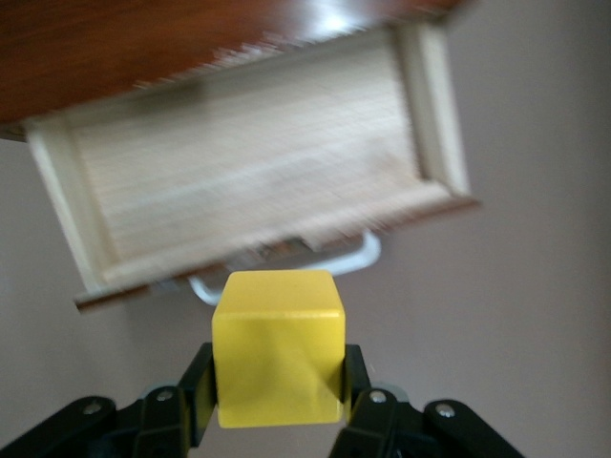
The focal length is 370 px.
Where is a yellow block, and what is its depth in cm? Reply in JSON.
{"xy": [279, 320], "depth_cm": 13.7}
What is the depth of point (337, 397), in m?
0.143
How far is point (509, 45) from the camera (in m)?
0.472
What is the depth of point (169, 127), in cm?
33.3
